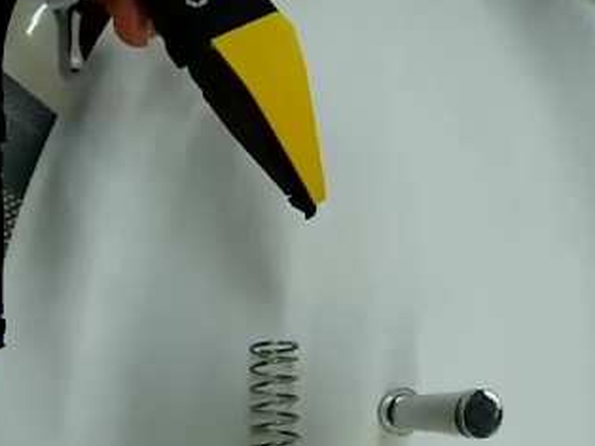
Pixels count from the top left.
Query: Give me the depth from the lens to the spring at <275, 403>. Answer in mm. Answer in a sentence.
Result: Along the camera's viewing axis, the spring at <275, 403> is 121 millimetres out.
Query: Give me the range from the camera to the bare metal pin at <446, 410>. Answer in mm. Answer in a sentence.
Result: From the lens, the bare metal pin at <446, 410> is about 78 millimetres away.
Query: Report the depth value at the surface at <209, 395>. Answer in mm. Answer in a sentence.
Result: From where the picture was taken, the surface at <209, 395> is about 121 millimetres away.
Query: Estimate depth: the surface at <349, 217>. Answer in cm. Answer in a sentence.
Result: Measured from the camera, the surface at <349, 217> is 15.4 centimetres away.
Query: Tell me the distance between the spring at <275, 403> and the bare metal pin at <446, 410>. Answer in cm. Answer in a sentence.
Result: Measured in 3D, the distance from the spring at <275, 403> to the bare metal pin at <446, 410> is 6.2 centimetres.
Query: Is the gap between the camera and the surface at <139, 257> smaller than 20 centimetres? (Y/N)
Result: Y
